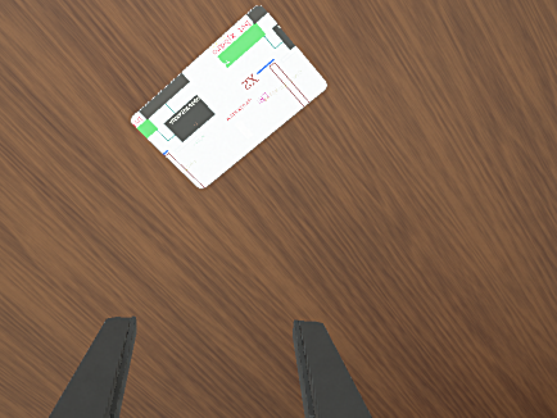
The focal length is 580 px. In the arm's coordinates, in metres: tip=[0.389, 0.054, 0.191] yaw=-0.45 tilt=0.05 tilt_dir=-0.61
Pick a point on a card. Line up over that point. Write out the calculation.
Card: at (230, 98)
Where the gripper would land: (205, 120)
Gap right in the picture ~ 0.012 m
Gap up in the picture ~ 0.012 m
Picture right, in the arm's axes = (cos(yaw), sin(yaw)) = (cos(-0.45), sin(-0.45)) = (0.900, -0.435)
Picture up, in the arm's axes = (-sin(yaw), cos(yaw)) = (0.435, 0.900)
Move = gap right * picture right + gap up * picture up = 0.012 * (0.900, -0.435) + 0.012 * (0.435, 0.900) = (0.016, 0.006) m
Target = tip + move = (0.389, 0.054) + (0.016, 0.006) = (0.405, 0.060) m
Distance to move = sqrt(0.016**2 + 0.006**2) = 0.017 m
Lined up to begin with (within 0.02 m)? 0.017 < 0.02, so yes
